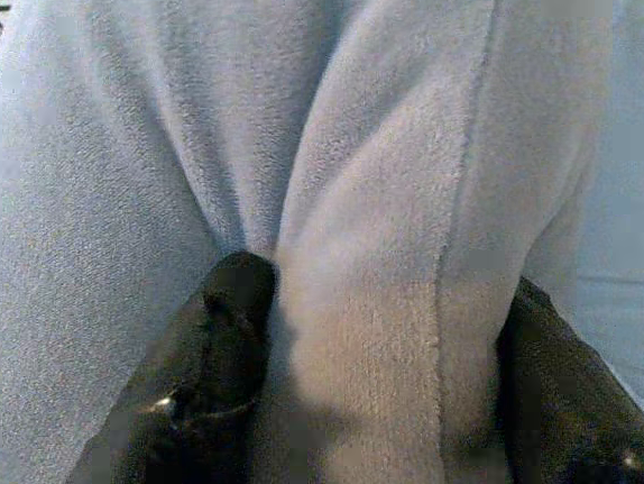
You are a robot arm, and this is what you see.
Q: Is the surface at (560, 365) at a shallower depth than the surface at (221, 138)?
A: Yes
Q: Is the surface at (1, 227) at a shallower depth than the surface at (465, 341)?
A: No
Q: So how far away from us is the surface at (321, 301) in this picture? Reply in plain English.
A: Roughly 7.4 cm.
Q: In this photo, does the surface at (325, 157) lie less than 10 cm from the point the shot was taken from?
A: Yes
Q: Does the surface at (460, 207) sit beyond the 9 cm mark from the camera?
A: No
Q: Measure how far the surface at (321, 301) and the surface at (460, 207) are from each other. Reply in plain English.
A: It comes to 2.6 cm.
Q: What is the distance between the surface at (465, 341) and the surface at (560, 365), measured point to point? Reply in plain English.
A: Roughly 1.3 cm.
